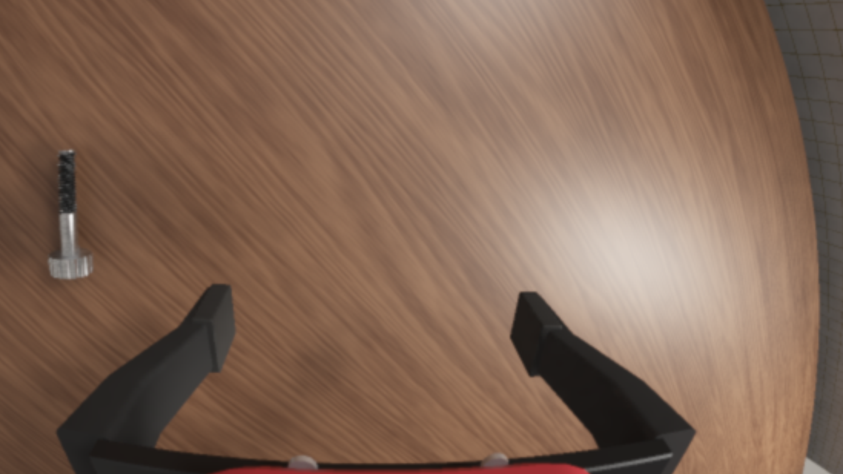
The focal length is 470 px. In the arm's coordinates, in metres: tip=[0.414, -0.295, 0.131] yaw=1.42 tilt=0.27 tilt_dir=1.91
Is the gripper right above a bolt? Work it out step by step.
Bolt: at (69, 253)
Spot straight below the gripper: (339, 264)
Error right in the picture ≈ -0.113 m
Error up in the picture ≈ 0.013 m
Picture right, in the arm's axes = (cos(yaw), sin(yaw)) = (cos(1.42), sin(1.42)) = (0.150, 0.989)
Picture up, in the arm's axes = (-sin(yaw), cos(yaw)) = (-0.989, 0.150)
Move = error right × picture right + error up × picture up = -0.113 × (0.150, 0.989) + 0.013 × (-0.989, 0.150) = (-0.030, -0.110) m
New position = tip + move = (0.414, -0.295) + (-0.030, -0.110) = (0.384, -0.405) m
Distance to move = √((-0.030)² + (-0.110)²) = 0.114 m
Lined up (within 0.02 m)? 0.114 ≥ 0.02, so no
